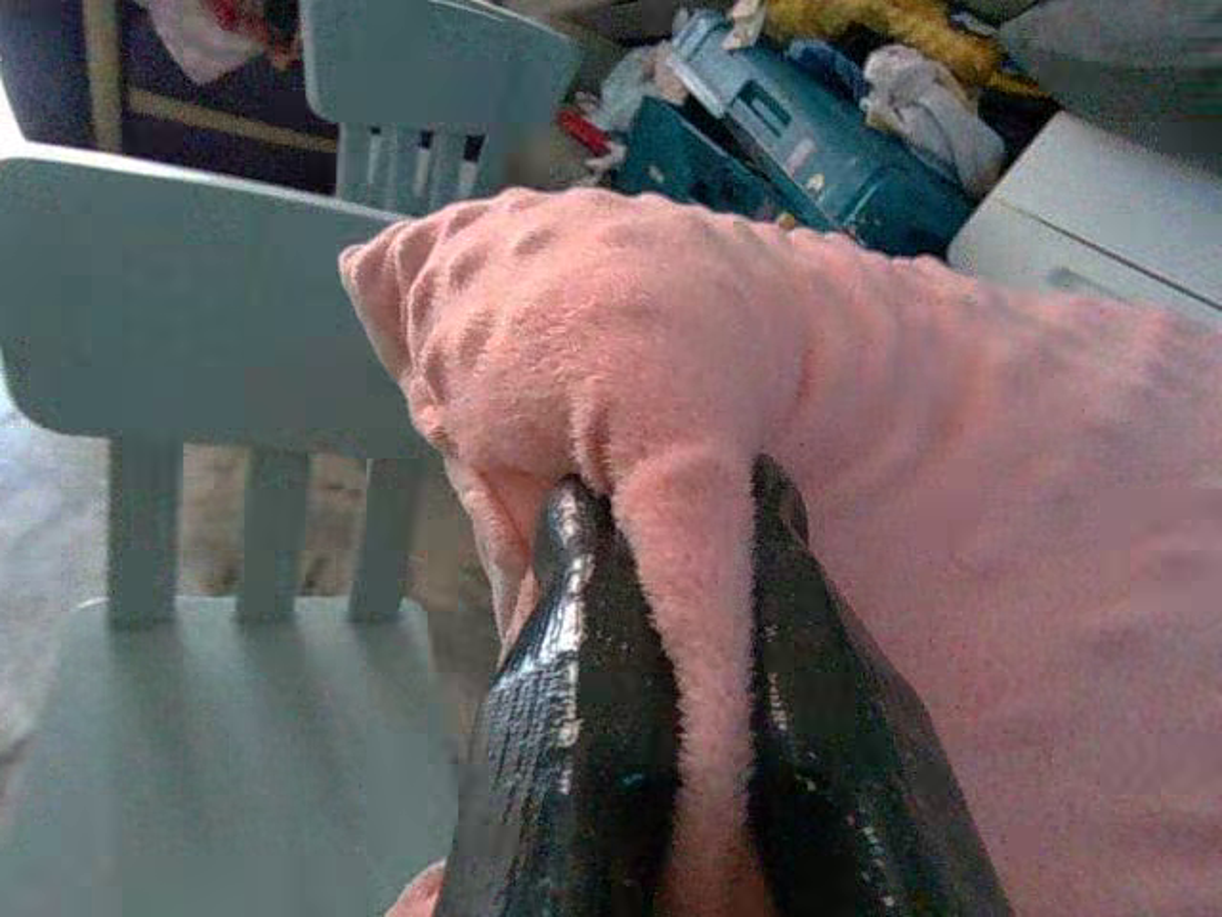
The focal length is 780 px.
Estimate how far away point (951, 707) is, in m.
0.10
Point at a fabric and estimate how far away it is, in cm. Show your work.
Pixel: (919, 104)
Edges: (913, 147), (957, 83)
Size in pixels = √((957 - 913)² + (147 - 83)²) = 78 px
Real size ≈ 9.1 cm
Depth = focal length · real size / size in pixels = 780 · 9.1 / 78 = 91.0 cm
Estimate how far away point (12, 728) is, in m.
0.76
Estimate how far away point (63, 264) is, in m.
0.46
